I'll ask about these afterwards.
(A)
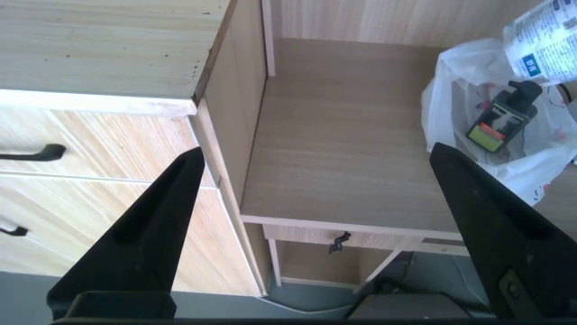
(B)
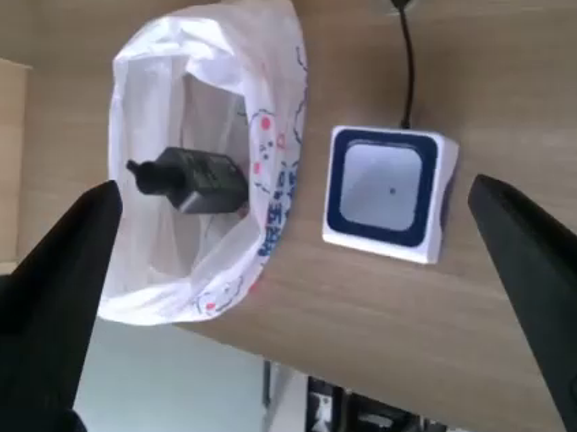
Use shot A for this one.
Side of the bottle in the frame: right.
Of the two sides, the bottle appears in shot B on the left.
